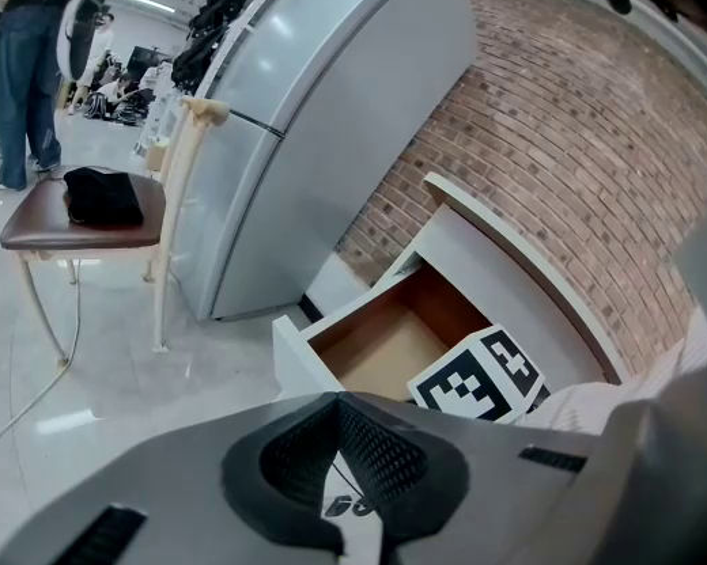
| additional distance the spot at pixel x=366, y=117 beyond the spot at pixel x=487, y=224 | 31 cm |
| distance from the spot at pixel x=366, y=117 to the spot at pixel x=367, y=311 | 56 cm |
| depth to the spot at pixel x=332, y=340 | 29 cm |
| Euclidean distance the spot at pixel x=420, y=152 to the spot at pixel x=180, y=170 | 86 cm |
